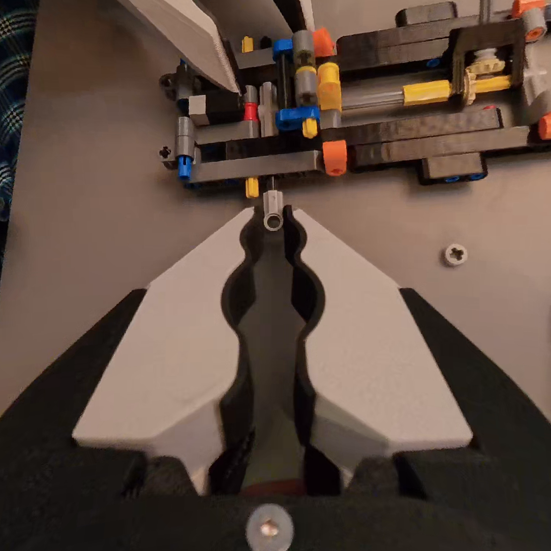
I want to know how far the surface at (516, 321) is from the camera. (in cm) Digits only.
14.1

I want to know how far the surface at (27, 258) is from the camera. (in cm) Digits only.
17.9

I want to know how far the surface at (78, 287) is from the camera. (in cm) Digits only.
17.3

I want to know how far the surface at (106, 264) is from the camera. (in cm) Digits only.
17.2

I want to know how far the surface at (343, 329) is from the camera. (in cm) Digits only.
8.4

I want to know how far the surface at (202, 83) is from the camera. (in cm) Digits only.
16.1

